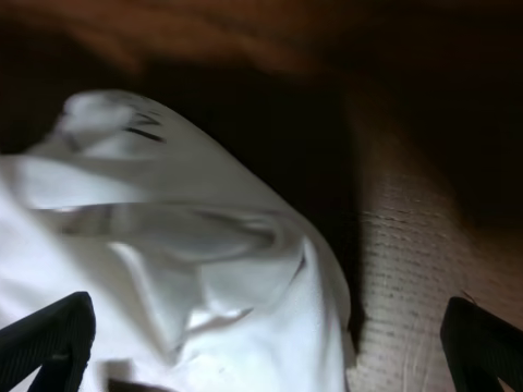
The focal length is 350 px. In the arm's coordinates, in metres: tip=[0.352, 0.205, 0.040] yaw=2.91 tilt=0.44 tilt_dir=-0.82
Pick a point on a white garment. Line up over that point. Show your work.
White garment: at (124, 216)
Going straight down, the gripper lands at: (296, 284)
Offset right in the picture ≈ -0.058 m
Offset up in the picture ≈ 0.021 m
Picture right, in the arm's axes = (cos(yaw), sin(yaw)) = (cos(2.91), sin(2.91)) = (-0.973, 0.230)
Picture up, in the arm's axes = (-sin(yaw), cos(yaw)) = (-0.230, -0.973)
Move = offset right * picture right + offset up * picture up = -0.058 * (-0.973, 0.230) + 0.021 * (-0.230, -0.973) = (0.052, -0.034) m
Goal = tip + move = (0.352, 0.205) + (0.052, -0.034) = (0.404, 0.171) m
Length of the move = sqrt(0.052^2 + (-0.034)^2) = 0.062 m
Lined up before the move (within 0.02 m)? 0.062 >= 0.02, so no
